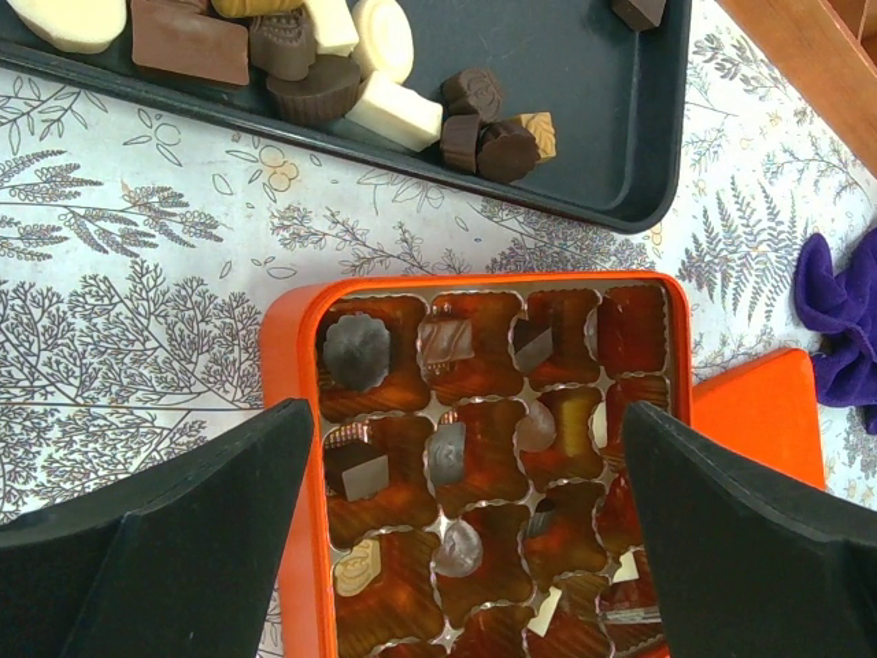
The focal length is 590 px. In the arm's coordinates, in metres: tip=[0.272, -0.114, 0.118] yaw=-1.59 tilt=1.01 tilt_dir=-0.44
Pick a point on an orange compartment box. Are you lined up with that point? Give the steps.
Orange compartment box: at (487, 403)
Where the gripper would land if lowered straight down: (340, 385)
Offset right in the picture ~ 0.061 m
Offset up in the picture ~ -0.009 m
Picture right, in the arm's axes = (cos(yaw), sin(yaw)) = (cos(-1.59), sin(-1.59)) = (-0.019, -1.000)
Picture up, in the arm's axes = (-sin(yaw), cos(yaw)) = (1.000, -0.019)
Move = offset right * picture right + offset up * picture up = 0.061 * (-0.019, -1.000) + (-0.009) * (1.000, -0.019) = (-0.010, -0.061) m
New position = tip + move = (0.272, -0.114) + (-0.010, -0.061) = (0.262, -0.175) m
Length of the move = sqrt((-0.010)**2 + (-0.061)**2) = 0.062 m
Lined up (within 0.02 m)? 0.062 >= 0.02, so no
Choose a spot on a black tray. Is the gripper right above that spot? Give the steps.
Black tray: at (587, 71)
Where the gripper would land if lowered straight down: (340, 385)
Offset right in the picture ~ 0.142 m
Offset up in the picture ~ 0.163 m
Picture right, in the arm's axes = (cos(yaw), sin(yaw)) = (cos(-1.59), sin(-1.59)) = (-0.019, -1.000)
Picture up, in the arm's axes = (-sin(yaw), cos(yaw)) = (1.000, -0.019)
Move = offset right * picture right + offset up * picture up = 0.142 * (-0.019, -1.000) + 0.163 * (1.000, -0.019) = (0.160, -0.145) m
New position = tip + move = (0.272, -0.114) + (0.160, -0.145) = (0.432, -0.259) m
Length of the move = sqrt(0.160**2 + (-0.145)**2) = 0.216 m
Lined up (within 0.02 m)? 0.216 >= 0.02, so no
